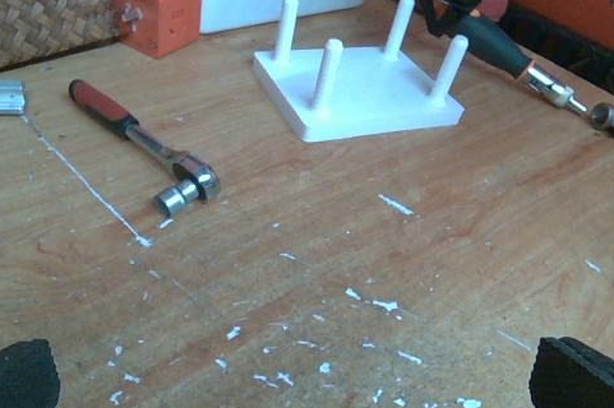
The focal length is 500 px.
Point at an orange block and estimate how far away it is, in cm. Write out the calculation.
Location: (156, 8)
Opposite edges: (112, 10), (201, 10)
Apparent size = 201 - 112 = 89 px
Physical size ~ 7.8 cm
Distance from the camera = focal length * physical size / apparent size = 500 * 7.8 / 89 = 43.8 cm
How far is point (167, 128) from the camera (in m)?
0.374
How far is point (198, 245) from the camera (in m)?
0.294
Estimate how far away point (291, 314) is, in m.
0.269
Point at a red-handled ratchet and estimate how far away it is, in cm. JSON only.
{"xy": [147, 138], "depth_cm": 33.5}
